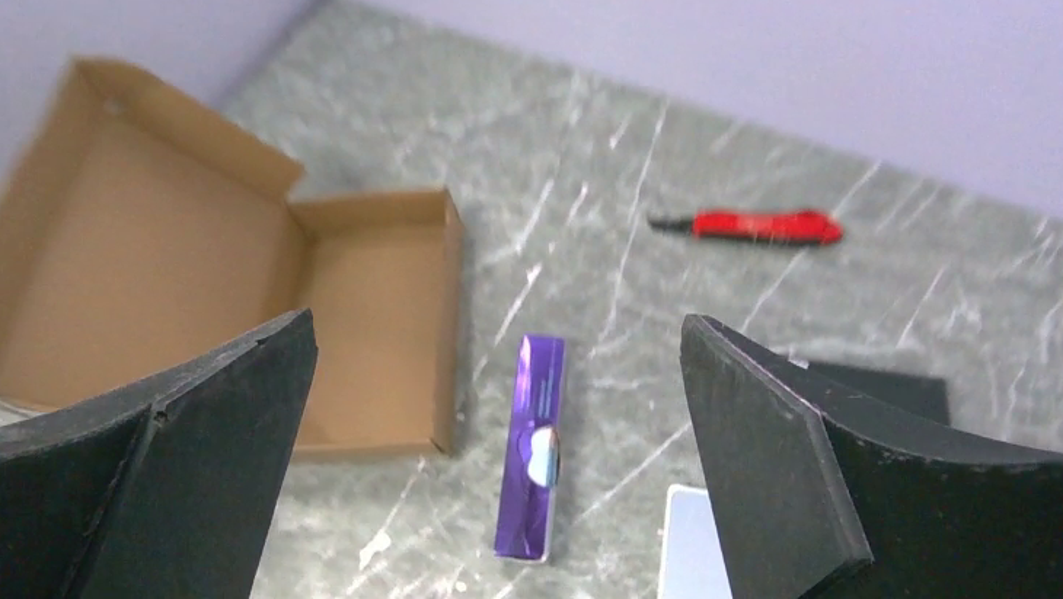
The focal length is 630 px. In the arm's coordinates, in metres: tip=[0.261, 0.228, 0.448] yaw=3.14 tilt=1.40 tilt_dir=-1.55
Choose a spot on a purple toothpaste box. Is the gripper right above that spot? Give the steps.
Purple toothpaste box: at (530, 467)
Spot straight below the gripper: (589, 532)
Error right in the picture ≈ -0.043 m
Error up in the picture ≈ 0.046 m
Picture right, in the arm's axes = (cos(yaw), sin(yaw)) = (cos(3.14), sin(3.14)) = (-1.000, 0.002)
Picture up, in the arm's axes = (-sin(yaw), cos(yaw)) = (-0.002, -1.000)
Move = error right × picture right + error up × picture up = -0.043 × (-1.000, 0.002) + 0.046 × (-0.002, -1.000) = (0.043, -0.046) m
Goal = tip + move = (0.261, 0.228) + (0.043, -0.046) = (0.304, 0.182) m
Length of the move = √(0.043² + (-0.046)²) = 0.063 m
Lined up (within 0.02 m)? 0.063 ≥ 0.02, so no
